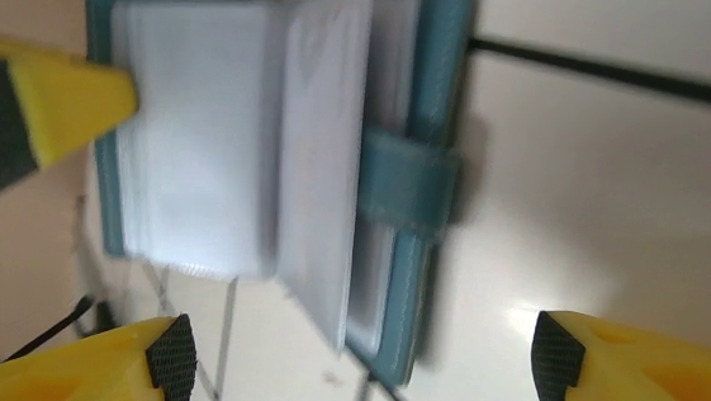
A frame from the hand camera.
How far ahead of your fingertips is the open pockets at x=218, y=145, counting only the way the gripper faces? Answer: About 9.3 centimeters, forward only.
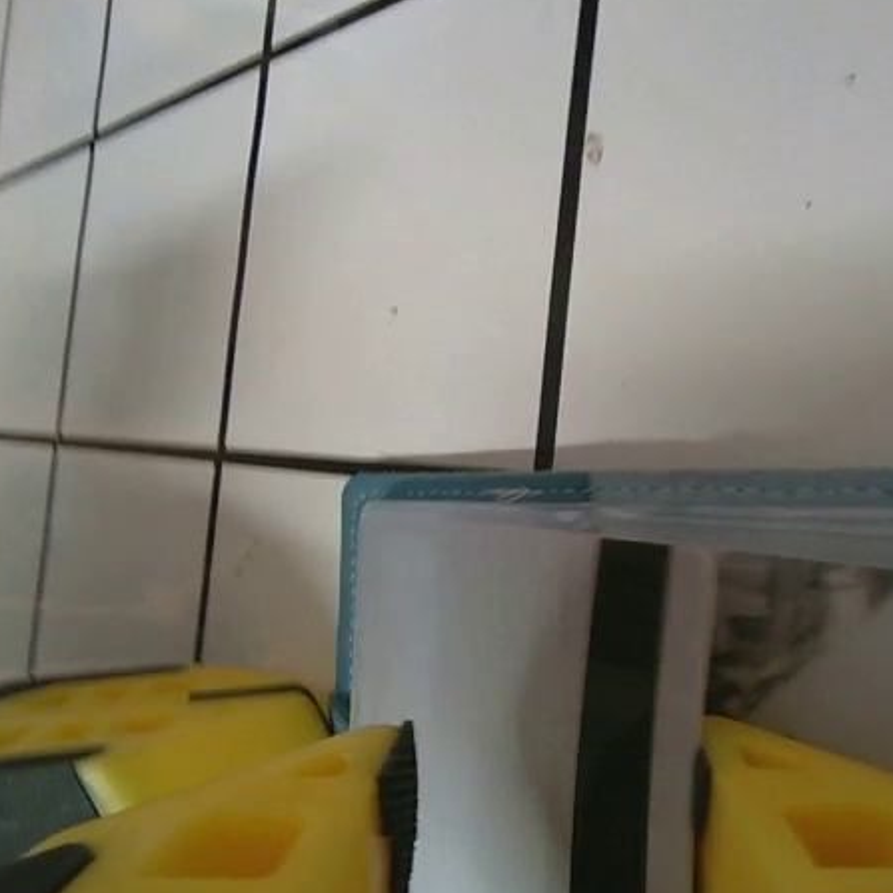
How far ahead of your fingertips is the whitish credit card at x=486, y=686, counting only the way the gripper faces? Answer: About 1.7 centimeters, forward only.
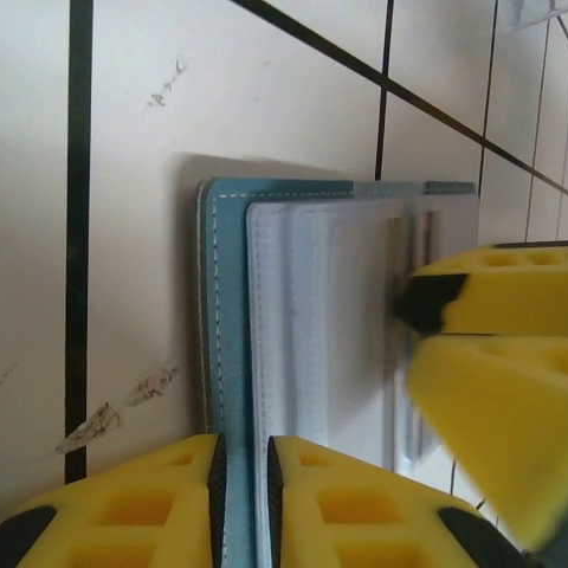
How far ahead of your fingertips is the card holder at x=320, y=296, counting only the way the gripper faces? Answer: About 2.5 centimeters, forward only.
